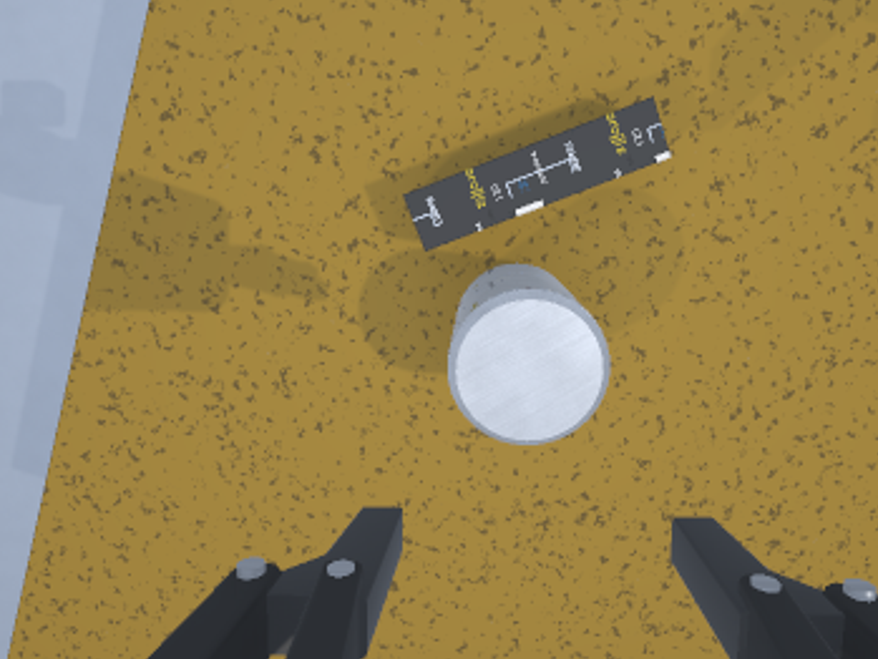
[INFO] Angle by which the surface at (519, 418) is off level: 0°
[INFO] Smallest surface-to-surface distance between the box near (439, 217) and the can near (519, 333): 3 centimeters
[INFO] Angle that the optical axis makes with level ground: 77°
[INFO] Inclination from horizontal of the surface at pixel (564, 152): 0°
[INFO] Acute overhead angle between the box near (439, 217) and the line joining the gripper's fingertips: 22°
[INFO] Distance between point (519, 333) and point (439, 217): 8 centimeters
